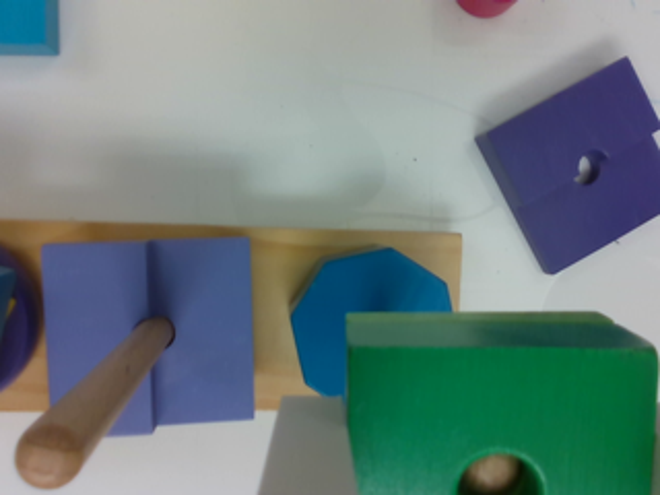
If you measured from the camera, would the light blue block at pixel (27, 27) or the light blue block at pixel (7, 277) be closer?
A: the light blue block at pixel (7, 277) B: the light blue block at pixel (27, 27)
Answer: A: the light blue block at pixel (7, 277)
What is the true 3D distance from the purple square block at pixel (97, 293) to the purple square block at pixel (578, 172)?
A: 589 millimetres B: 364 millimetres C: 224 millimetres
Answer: C: 224 millimetres
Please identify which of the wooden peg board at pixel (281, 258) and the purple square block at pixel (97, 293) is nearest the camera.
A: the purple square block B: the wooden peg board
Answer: A: the purple square block
